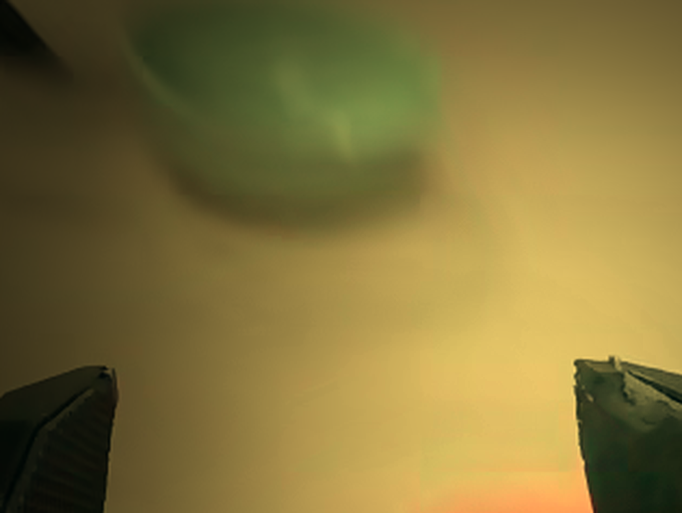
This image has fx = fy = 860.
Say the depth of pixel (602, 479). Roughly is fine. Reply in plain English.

Somewhere near 10 centimeters.

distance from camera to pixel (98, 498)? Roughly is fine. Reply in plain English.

Depth: 9 centimeters.

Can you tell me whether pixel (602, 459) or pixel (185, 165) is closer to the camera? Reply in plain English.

The nearer one is pixel (602, 459).

